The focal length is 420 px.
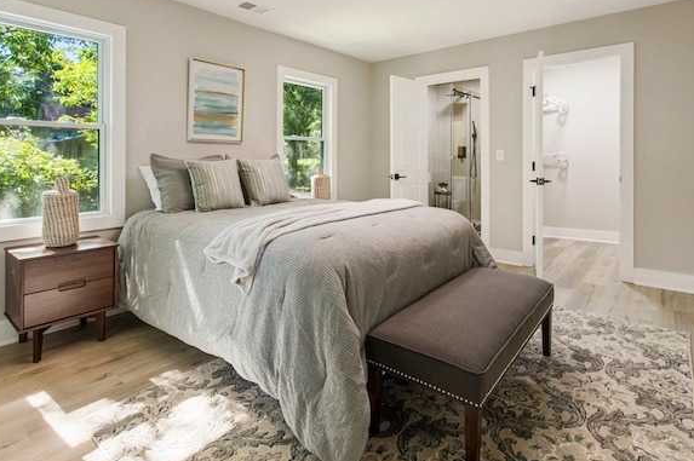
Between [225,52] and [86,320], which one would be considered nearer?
[86,320]

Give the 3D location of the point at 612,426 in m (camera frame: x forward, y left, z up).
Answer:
(1.82, -1.11, -0.82)

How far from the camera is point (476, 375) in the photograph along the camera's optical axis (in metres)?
1.41

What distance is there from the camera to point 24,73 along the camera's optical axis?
2598 mm

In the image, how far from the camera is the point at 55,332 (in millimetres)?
2777

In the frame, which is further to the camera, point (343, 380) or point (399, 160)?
point (399, 160)

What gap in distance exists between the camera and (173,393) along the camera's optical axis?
6.68 ft

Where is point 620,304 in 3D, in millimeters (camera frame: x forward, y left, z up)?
(3399, -2143, -578)

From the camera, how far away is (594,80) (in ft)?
19.9

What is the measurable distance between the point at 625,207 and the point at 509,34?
2077mm

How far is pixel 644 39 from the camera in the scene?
3.75m

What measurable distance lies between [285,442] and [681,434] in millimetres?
1597

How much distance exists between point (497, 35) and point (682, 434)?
12.9 feet

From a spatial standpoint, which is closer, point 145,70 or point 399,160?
point 145,70

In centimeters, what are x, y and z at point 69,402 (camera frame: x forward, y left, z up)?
(196, 130, -81)

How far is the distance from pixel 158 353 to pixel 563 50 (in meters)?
4.39

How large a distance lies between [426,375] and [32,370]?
2.15 metres

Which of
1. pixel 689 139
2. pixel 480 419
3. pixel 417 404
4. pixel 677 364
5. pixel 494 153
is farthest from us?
pixel 494 153

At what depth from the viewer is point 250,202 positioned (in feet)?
10.8

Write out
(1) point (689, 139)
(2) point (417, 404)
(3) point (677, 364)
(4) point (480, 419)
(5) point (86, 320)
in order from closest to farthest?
(4) point (480, 419)
(2) point (417, 404)
(3) point (677, 364)
(5) point (86, 320)
(1) point (689, 139)

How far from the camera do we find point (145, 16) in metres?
3.16

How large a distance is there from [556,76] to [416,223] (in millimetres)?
5314

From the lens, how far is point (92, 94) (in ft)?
9.58
